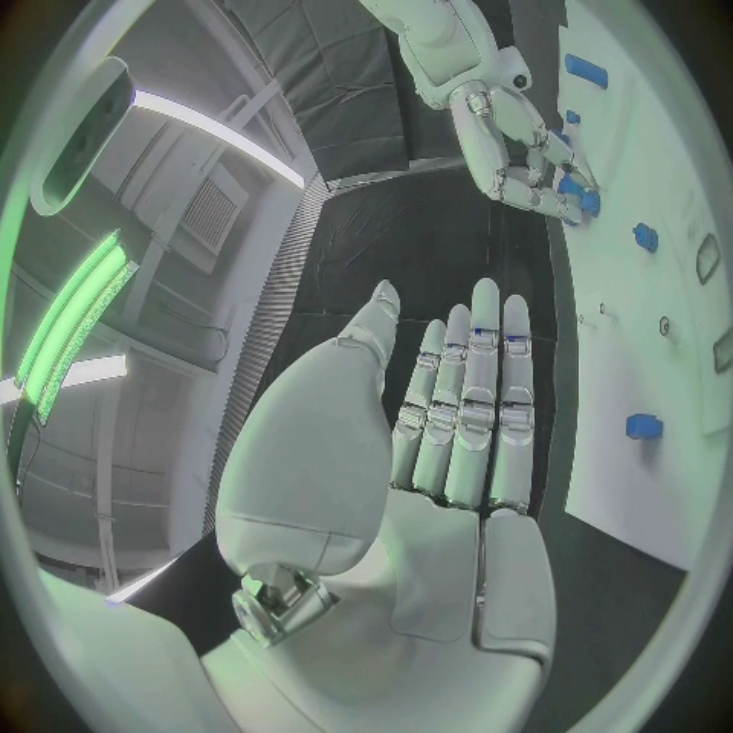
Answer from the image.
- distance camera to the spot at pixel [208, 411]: 1.50m
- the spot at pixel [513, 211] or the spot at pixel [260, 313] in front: the spot at pixel [513, 211]
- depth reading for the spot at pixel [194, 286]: 1.58m
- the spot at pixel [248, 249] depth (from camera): 1.77m
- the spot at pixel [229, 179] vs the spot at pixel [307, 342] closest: the spot at pixel [307, 342]
